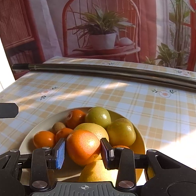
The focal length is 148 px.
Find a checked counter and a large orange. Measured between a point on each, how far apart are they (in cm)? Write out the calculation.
Checked counter: at (168, 111), depth ≈ 27.5 cm
Large orange: at (82, 147), depth ≈ 12.3 cm
Gap in the image plane ≈ 18.3 cm
Depth gap = 27.5 − 12.3 = 15.2 cm
Straight-line distance = √(gap in the image plane² + depth gap²) = √(18.3² + 15.2²) = 23.8 cm
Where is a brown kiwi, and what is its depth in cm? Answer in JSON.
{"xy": [59, 126], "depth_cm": 25.2}
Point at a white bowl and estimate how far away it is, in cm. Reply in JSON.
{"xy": [24, 146], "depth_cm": 22.9}
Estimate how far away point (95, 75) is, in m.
0.45
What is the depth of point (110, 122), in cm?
23.1
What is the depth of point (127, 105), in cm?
31.4
